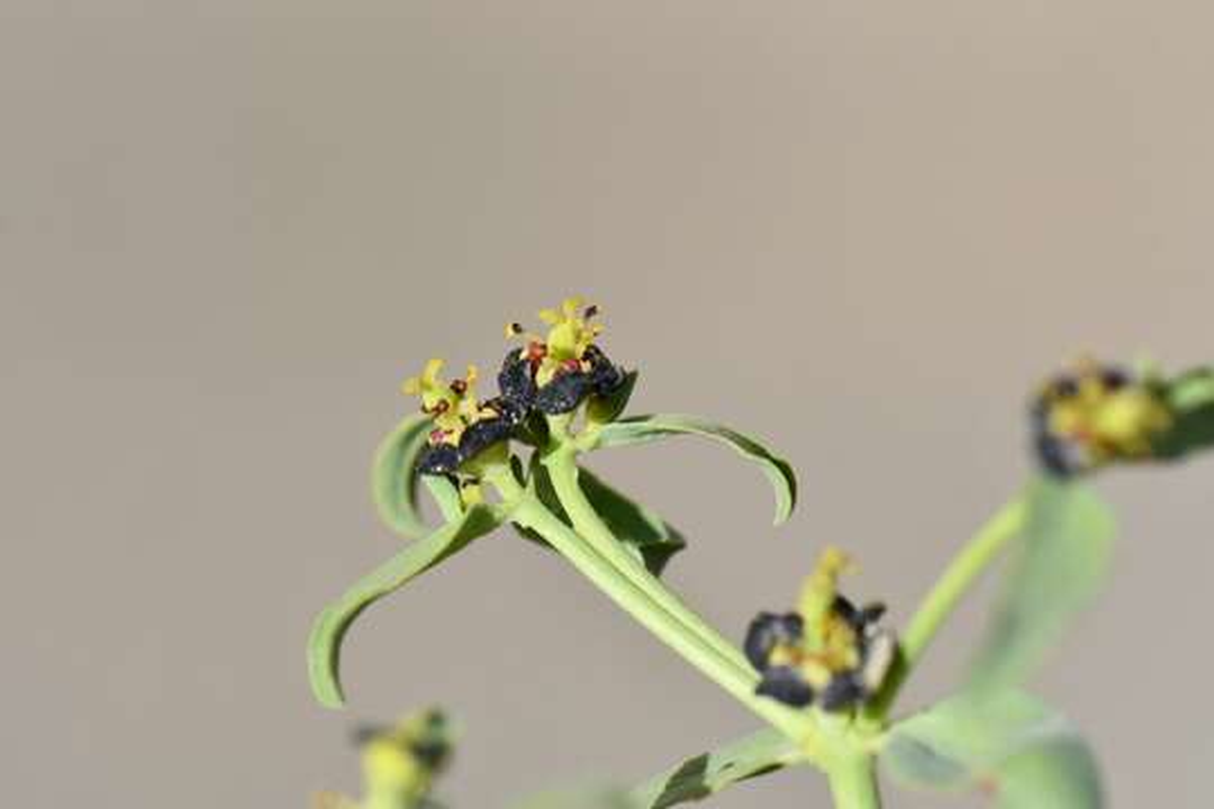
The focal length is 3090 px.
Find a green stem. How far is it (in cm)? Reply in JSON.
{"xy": [644, 607], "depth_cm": 12.4}
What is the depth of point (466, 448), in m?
0.137
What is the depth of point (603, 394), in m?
0.141
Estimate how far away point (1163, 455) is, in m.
0.101
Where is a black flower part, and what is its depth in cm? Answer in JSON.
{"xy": [821, 650], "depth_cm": 11.5}
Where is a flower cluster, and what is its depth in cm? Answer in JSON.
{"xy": [518, 385], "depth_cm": 14.1}
